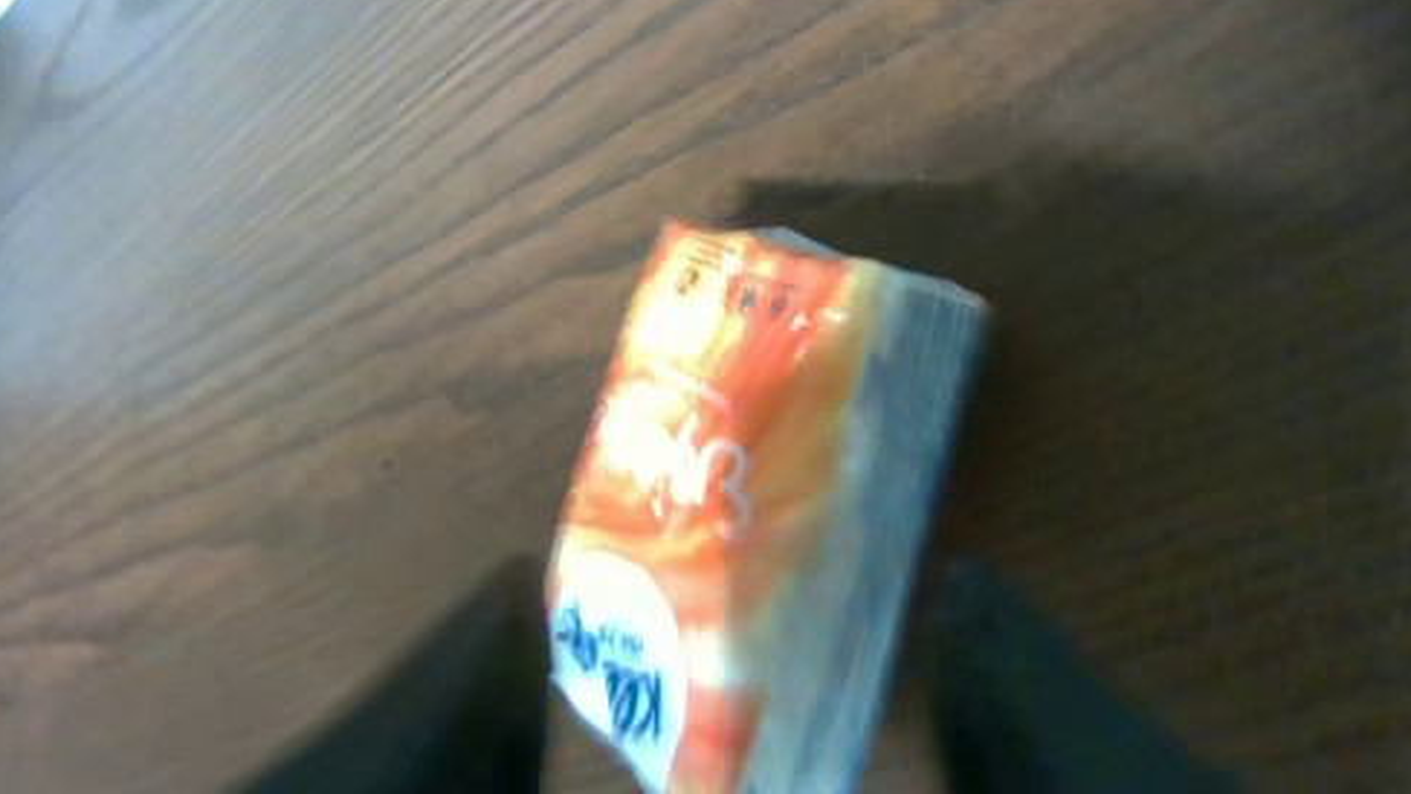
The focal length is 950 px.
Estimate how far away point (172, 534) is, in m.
0.270
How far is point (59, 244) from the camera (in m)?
0.369
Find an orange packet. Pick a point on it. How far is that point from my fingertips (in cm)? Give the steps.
Where the fingertips would meet: at (722, 606), depth ≈ 9.5 cm
Orange packet: at (746, 514), depth ≈ 9.9 cm
Ahead = object depth − fingertip depth = 9.9 − 9.5 = 0.4 cm
Right of the fingertips ≈ 0.2 cm
Down from the fingertips ≈ -0.8 cm
Total distance = √(ahead² + right² + down²) = √(0.4² + 0.2² + (-0.8)²) = 0.9 cm
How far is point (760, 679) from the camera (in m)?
0.095
